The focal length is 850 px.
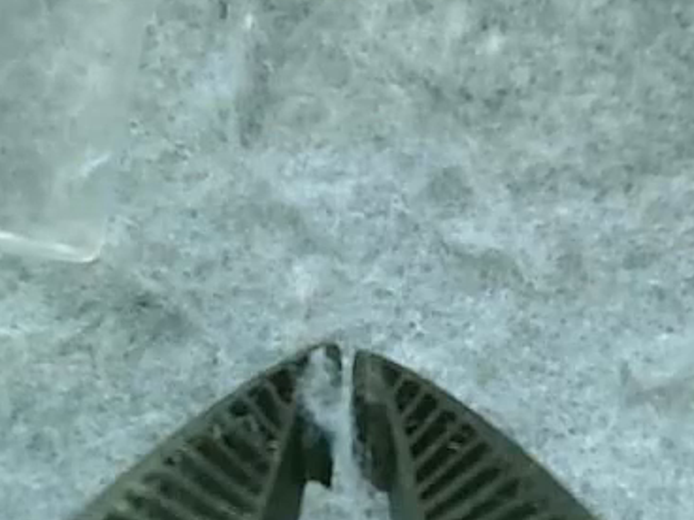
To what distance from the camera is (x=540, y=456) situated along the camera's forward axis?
0.13 meters

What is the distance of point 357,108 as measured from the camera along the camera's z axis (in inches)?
5.61

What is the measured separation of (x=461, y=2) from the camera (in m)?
0.14

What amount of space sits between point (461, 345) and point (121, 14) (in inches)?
3.21

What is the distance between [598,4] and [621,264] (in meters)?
0.04

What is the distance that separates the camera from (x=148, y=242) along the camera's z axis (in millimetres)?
144

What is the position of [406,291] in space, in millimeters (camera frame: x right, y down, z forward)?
(10, 5, 138)

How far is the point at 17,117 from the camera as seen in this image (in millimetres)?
149

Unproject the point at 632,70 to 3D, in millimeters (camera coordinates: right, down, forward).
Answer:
(48, -32, 138)

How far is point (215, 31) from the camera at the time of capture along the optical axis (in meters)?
0.15

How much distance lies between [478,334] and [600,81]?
0.05 m

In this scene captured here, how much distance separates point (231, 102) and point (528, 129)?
51 millimetres

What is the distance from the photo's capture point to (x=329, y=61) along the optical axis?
0.14 metres

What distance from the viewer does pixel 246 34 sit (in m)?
0.15

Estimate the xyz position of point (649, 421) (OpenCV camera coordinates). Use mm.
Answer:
(48, 25, 132)

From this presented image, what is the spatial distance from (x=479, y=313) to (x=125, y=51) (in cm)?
7.5

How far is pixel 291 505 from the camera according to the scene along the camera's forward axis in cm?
10.9

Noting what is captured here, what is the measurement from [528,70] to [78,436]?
0.10 meters
